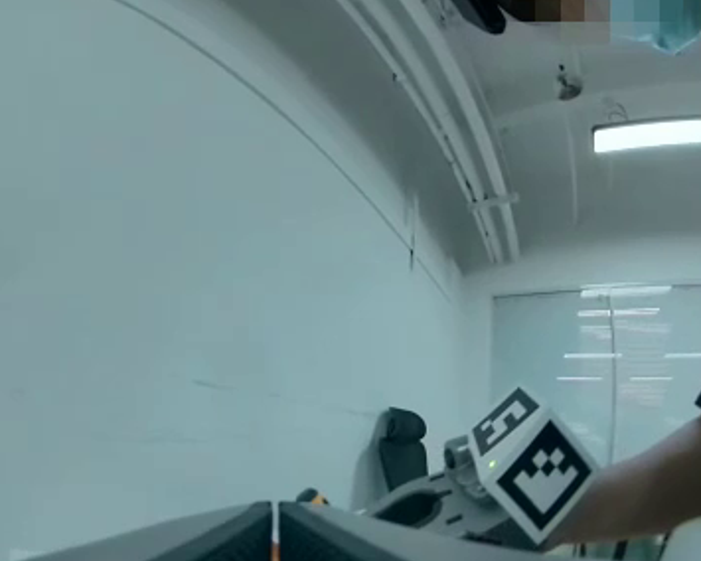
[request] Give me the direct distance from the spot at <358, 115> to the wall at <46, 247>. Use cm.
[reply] roughly 181.6 cm
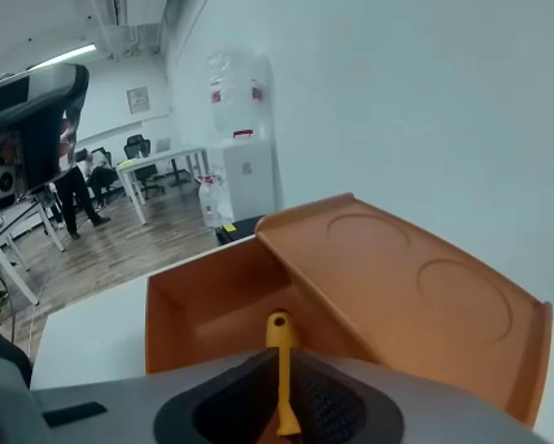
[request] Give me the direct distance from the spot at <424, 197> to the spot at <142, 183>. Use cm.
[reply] roughly 396.6 cm
